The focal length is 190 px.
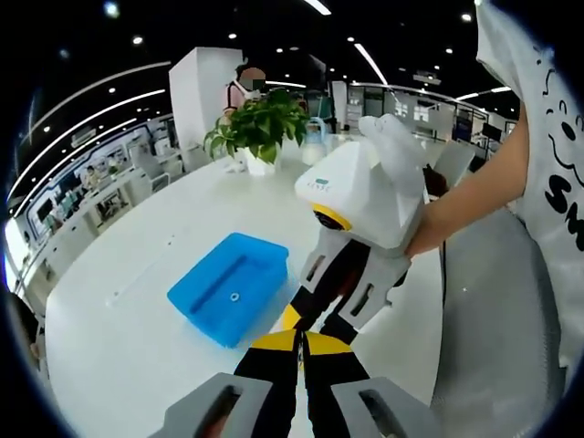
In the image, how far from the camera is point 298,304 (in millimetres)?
175

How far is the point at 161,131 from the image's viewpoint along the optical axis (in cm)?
327.4

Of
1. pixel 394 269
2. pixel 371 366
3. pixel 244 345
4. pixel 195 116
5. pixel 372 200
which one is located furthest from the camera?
pixel 195 116

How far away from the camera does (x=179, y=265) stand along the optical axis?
35.3cm

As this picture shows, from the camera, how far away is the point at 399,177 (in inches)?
3.44

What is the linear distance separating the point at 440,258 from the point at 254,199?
517mm

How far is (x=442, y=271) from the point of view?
0.287 m

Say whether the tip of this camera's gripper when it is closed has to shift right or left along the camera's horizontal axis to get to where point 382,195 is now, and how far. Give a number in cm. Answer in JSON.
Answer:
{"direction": "right", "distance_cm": 4.0}

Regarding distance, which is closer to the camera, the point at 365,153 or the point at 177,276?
the point at 365,153

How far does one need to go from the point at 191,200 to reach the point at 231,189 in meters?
0.163

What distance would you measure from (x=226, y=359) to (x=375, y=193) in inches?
10.11

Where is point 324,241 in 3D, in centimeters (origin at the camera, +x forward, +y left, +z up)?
(17.6, -2.0, -0.4)

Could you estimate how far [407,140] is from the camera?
0.080 metres

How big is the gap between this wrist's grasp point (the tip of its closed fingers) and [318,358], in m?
0.039

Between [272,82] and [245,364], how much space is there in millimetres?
5682

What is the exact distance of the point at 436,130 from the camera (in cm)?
398.9

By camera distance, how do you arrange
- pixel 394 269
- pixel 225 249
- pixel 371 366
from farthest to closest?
pixel 225 249 > pixel 371 366 > pixel 394 269

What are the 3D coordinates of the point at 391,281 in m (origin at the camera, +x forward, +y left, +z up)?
(0.124, -0.063, -0.032)

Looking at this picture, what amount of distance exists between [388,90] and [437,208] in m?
6.143

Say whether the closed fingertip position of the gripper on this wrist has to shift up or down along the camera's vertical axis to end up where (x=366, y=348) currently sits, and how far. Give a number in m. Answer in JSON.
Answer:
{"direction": "down", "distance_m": 0.085}

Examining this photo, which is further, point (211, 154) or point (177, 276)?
point (211, 154)

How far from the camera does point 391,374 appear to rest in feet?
0.565

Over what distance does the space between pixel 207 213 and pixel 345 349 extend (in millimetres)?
546

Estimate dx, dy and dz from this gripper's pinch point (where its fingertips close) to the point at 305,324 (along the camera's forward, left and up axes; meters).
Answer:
(0.048, 0.001, -0.022)

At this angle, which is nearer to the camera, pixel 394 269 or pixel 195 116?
pixel 394 269

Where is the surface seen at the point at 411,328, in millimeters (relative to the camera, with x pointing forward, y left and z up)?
(217, -155, -130)

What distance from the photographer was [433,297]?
25.0 centimetres
